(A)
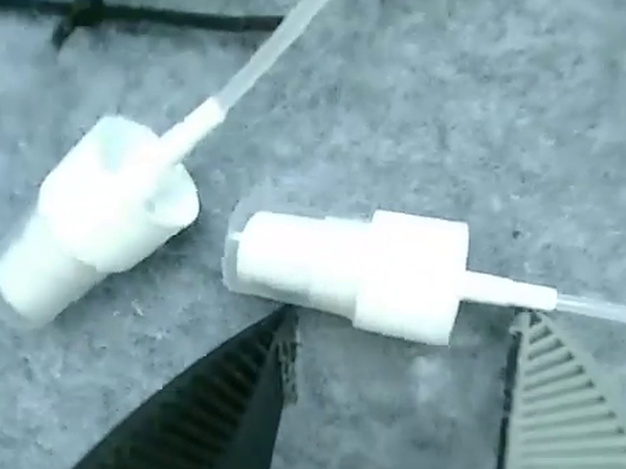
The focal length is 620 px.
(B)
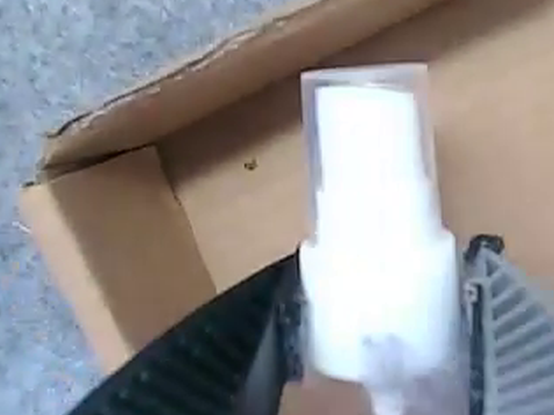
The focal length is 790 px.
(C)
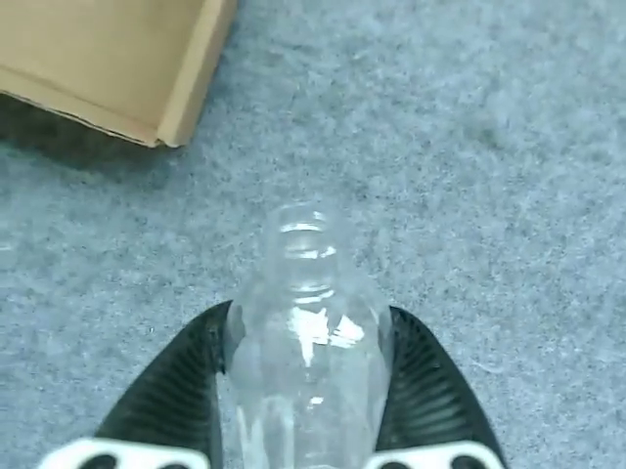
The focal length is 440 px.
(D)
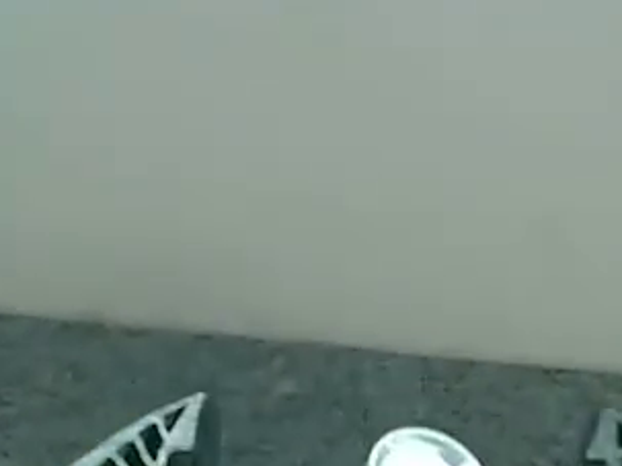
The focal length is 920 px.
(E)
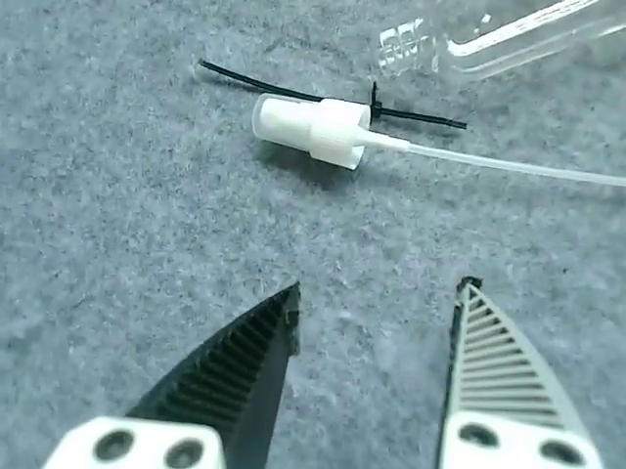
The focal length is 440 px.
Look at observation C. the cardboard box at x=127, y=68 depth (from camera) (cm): 17.8
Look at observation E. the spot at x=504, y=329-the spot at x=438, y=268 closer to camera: spot at x=504, y=329
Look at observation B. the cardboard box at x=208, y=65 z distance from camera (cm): 10.9
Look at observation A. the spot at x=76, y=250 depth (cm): 10.5
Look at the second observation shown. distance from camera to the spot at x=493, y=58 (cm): 13.9
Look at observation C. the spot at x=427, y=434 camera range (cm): 8.2
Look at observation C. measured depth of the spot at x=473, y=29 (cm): 19.0
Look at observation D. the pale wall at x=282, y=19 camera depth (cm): 33.5
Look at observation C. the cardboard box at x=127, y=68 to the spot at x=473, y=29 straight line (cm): 14.5
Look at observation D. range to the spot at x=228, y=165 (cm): 36.9
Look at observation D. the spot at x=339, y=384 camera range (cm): 37.8
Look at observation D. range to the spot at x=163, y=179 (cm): 37.8
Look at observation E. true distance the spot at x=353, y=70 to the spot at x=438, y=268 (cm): 8.5
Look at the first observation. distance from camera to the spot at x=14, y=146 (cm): 12.0
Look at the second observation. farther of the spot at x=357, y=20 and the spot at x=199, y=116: spot at x=199, y=116
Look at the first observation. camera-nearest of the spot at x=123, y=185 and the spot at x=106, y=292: spot at x=123, y=185
